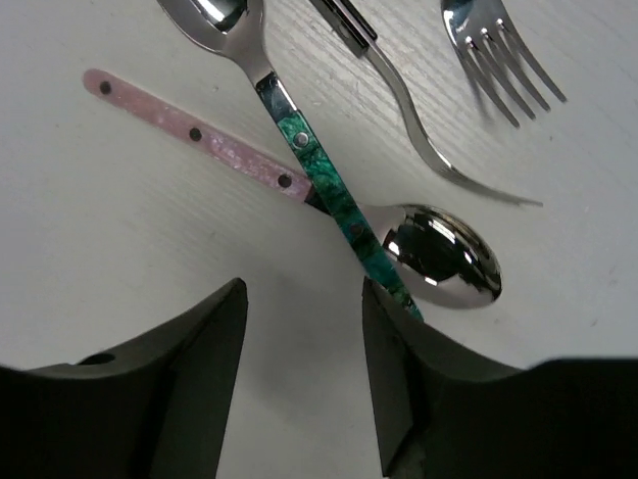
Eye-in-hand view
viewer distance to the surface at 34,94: 197 millimeters
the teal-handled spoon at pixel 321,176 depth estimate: 183 millimeters
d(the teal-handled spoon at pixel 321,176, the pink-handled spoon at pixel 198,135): 65 millimeters
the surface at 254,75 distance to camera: 186 millimeters
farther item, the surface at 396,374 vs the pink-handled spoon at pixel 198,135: The pink-handled spoon at pixel 198,135
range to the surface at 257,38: 180 millimeters
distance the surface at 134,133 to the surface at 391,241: 137 millimeters
